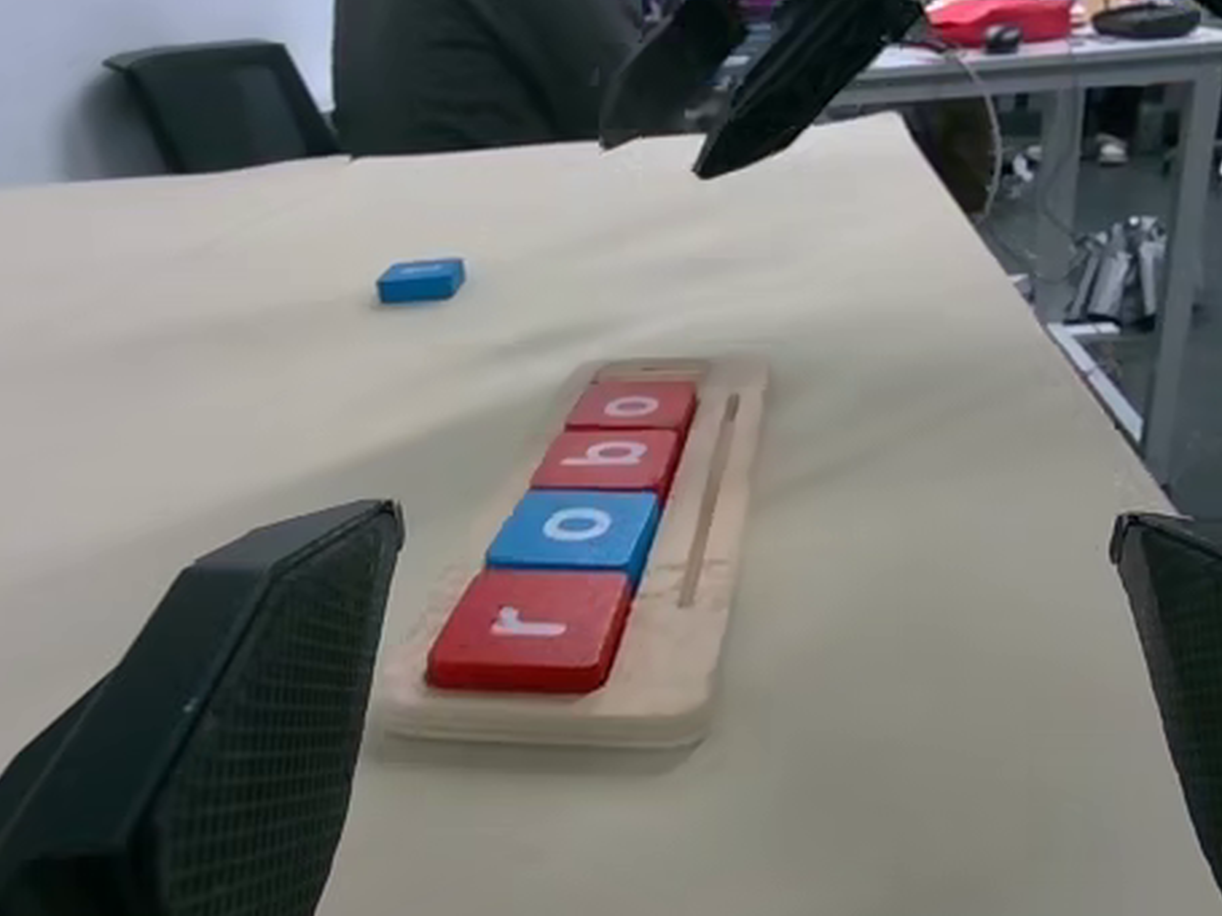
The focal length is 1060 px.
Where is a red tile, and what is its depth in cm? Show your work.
Pixel: (527, 632)
Opposite edges: (442, 629), (619, 634)
Apparent size = √((619 - 442)² + (634 - 629)²) = 177 px
Real size ≈ 3.2 cm
Depth = focal length · real size / apparent size = 1060 · 3.2 / 177 = 19.2 cm
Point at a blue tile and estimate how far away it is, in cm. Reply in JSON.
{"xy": [557, 527], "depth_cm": 21.8}
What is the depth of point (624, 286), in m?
0.42
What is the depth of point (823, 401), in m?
0.29
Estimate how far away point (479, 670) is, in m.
0.18
